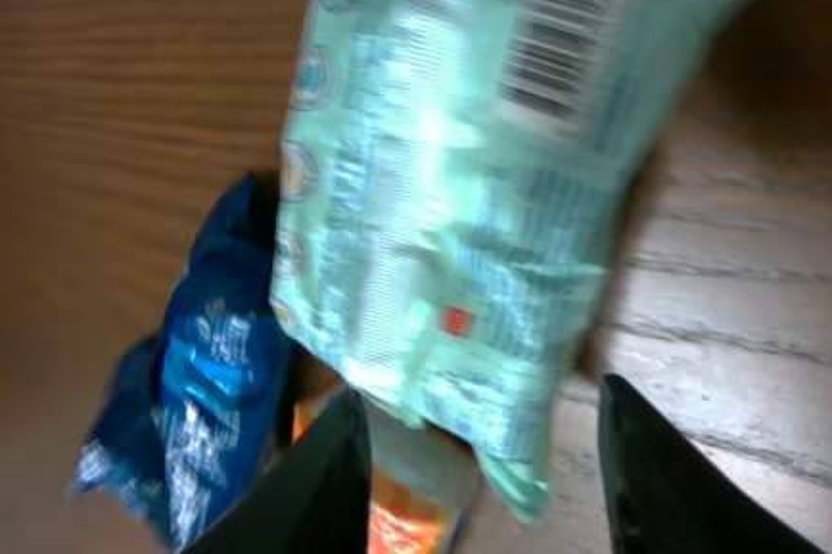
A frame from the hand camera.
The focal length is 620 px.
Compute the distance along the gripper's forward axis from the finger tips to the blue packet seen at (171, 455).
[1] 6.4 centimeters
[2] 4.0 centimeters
1
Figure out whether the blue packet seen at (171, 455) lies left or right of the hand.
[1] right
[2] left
2
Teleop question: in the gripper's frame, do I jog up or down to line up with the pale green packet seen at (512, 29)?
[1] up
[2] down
1
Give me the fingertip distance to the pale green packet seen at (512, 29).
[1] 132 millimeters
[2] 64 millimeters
2
